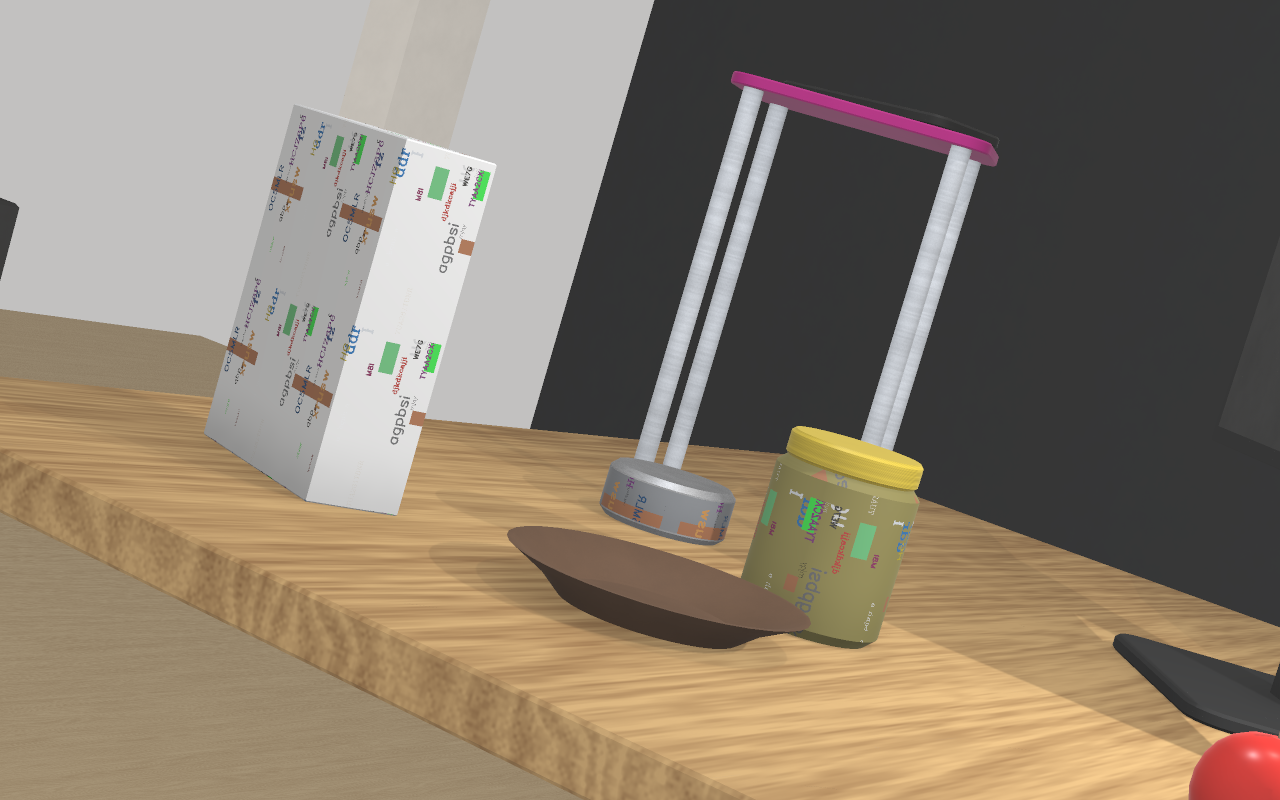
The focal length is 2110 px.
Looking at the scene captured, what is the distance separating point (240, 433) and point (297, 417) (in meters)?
0.07

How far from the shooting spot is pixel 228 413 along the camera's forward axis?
120.4 centimetres

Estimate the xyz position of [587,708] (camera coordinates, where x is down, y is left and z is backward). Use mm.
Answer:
(126, 21, -861)

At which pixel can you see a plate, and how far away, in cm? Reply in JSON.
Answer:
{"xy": [657, 588], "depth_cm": 113.1}

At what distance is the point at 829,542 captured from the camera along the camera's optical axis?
113.2 centimetres

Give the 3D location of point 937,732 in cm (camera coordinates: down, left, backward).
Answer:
(15.9, -14.2, -100.9)

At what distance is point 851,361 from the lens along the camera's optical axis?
204.37 inches

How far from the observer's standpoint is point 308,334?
45.05 inches

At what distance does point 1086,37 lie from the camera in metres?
4.73

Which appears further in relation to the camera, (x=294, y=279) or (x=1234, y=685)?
(x=1234, y=685)

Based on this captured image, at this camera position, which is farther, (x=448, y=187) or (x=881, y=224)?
(x=881, y=224)

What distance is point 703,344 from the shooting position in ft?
5.05

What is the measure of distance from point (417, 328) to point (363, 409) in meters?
0.05

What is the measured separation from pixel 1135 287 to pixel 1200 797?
3.66m

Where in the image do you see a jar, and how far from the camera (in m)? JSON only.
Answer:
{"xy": [835, 533], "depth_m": 1.131}

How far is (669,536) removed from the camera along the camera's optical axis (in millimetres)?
1342

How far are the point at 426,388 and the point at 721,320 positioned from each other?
1.439 feet

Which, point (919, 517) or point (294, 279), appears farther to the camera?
point (919, 517)

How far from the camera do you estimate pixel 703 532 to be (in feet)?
4.42
